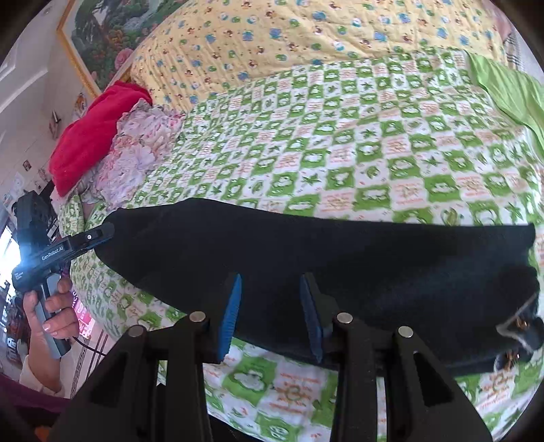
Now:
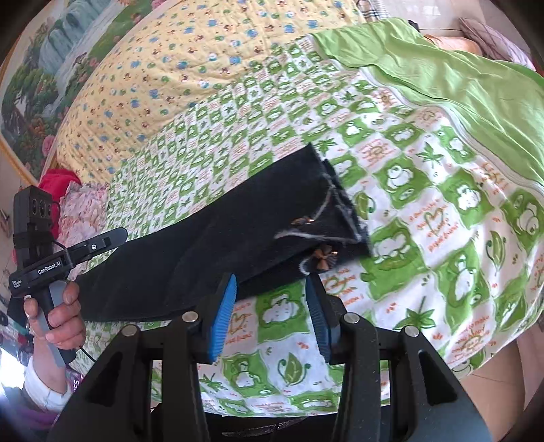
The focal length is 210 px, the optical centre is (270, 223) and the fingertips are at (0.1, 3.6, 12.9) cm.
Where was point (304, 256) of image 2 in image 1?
[499, 353]
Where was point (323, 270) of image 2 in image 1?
[503, 368]
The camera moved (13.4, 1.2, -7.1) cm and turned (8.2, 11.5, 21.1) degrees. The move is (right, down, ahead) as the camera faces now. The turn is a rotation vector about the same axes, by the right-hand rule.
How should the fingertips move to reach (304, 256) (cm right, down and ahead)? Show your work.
Same point in image 1: (499, 353)
Lens distortion: too large to triangulate
Depth: about 13.6 cm
Right of the camera = (x - centre x) * depth / focal length = (304 - 270) * 13.6 / 210 = 2.2 cm
Down from the camera = (y - centre y) * depth / focal length = (256 - 223) * 13.6 / 210 = 2.1 cm
Offset = (right, down, depth) - fingertips = (2.2, 2.1, 13.6) - (0.1, 3.6, 12.9) = (2.1, -1.5, 0.7) cm
Between the fingers? maybe
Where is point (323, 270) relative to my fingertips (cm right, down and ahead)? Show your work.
Same point in image 1: (503, 368)
Lens distortion: too large to triangulate
Depth: about 13.0 cm
Right of the camera = (x - centre x) * depth / focal length = (323 - 270) * 13.0 / 210 = 3.3 cm
Down from the camera = (y - centre y) * depth / focal length = (270 - 223) * 13.0 / 210 = 2.9 cm
Offset = (right, down, depth) - fingertips = (3.3, 2.9, 13.0) - (0.1, 3.6, 12.9) = (3.2, -0.7, 0.1) cm
Between the fingers? maybe
